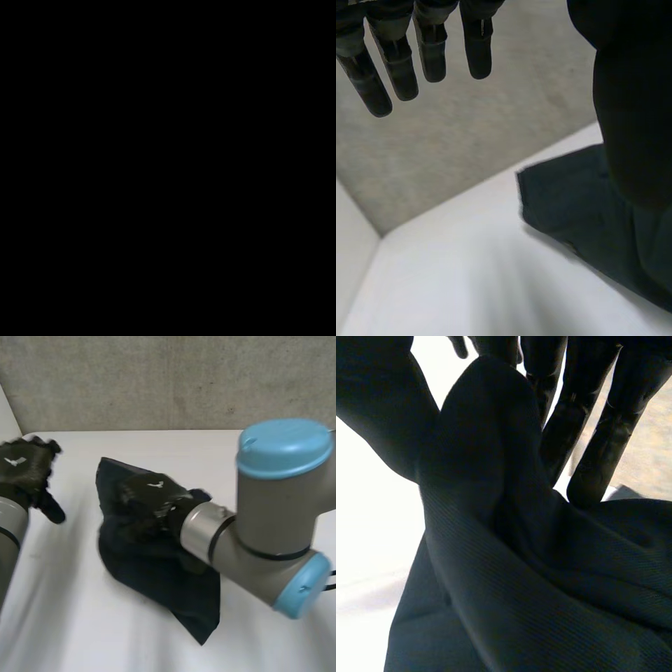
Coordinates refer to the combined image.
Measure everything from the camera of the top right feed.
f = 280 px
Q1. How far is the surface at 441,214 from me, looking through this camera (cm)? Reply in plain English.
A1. 67.9 cm.

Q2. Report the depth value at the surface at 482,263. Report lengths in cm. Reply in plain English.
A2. That's 43.2 cm.

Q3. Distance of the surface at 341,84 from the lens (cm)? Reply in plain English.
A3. It's about 62.3 cm away.

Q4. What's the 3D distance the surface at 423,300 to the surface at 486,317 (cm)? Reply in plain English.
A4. That's roughly 13.1 cm.

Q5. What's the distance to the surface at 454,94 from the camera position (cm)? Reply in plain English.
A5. It's roughly 68.0 cm from the lens.

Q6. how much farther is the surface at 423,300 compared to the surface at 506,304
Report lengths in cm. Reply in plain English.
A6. By about 7.3 cm.

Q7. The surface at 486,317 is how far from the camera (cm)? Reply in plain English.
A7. It's 33.2 cm away.

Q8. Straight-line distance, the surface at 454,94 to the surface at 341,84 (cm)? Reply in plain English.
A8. I get 26.9 cm.

